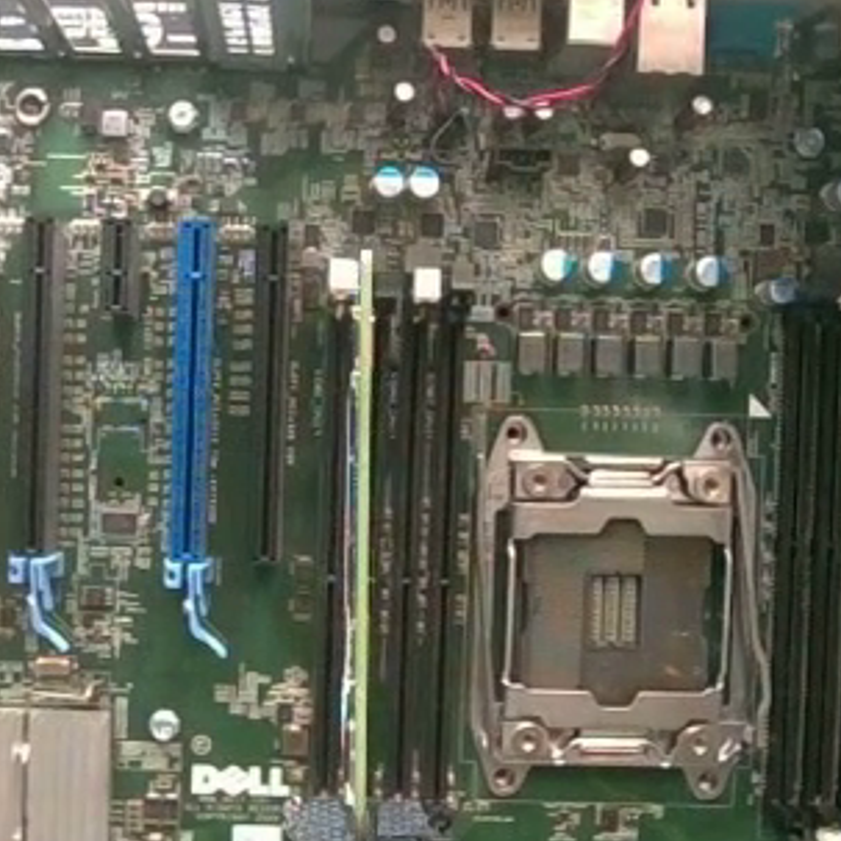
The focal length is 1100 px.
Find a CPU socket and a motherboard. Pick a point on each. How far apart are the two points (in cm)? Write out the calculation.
CPU socket: pixel (617, 645), depth ≈ 29.5 cm
Motherboard: pixel (234, 414), depth ≈ 29.5 cm
Offset across the image ≈ 12.1 cm
Depth offset = 29.5 - 29.5 = 0.0 cm
Straight-line distance = √(offset across the image² + depth offset²) = √(12.1² + 0.0²) = 12.1 cm
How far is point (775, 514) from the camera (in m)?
0.298
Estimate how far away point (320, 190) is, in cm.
29.6
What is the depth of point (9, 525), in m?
0.296
